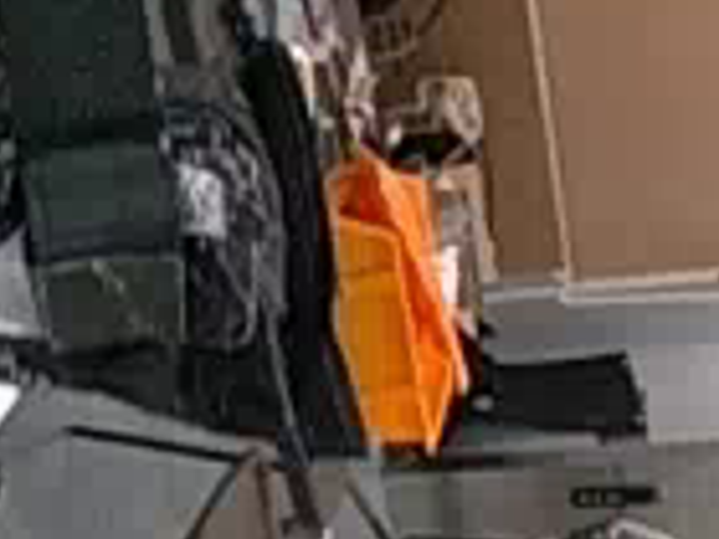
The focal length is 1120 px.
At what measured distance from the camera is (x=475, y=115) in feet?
10.41

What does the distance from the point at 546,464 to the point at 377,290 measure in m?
3.96

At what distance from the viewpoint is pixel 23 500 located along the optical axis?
215.6cm

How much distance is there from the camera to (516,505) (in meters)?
5.18

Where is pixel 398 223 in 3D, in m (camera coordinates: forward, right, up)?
(1.351, 0.045, 0.055)

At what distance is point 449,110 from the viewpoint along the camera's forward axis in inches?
119.28

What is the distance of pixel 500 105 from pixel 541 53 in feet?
0.67

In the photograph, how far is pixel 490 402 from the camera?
18.125ft

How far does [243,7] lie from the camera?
128.9 cm

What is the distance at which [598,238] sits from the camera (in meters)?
3.69

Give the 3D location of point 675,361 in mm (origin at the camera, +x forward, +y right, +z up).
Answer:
(5490, 1551, -458)

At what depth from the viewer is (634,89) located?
3.47m

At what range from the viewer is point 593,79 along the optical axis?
347.0 cm

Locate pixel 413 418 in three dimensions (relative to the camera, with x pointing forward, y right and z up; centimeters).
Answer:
(143.9, 6.8, -19.3)
